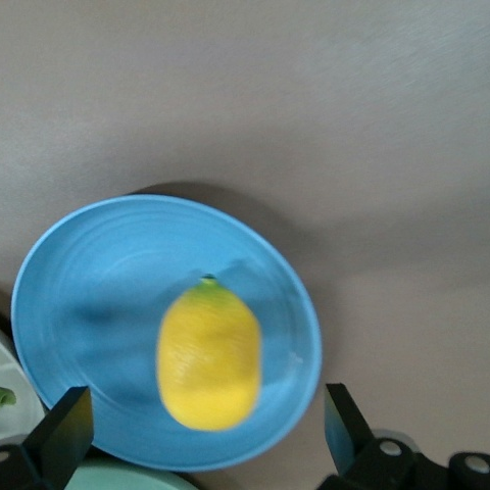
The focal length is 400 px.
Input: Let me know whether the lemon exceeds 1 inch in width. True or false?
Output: True
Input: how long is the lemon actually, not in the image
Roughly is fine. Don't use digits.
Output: Three inches
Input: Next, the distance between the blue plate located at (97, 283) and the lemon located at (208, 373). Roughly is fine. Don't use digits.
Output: Four inches
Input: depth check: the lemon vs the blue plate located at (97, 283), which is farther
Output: The blue plate
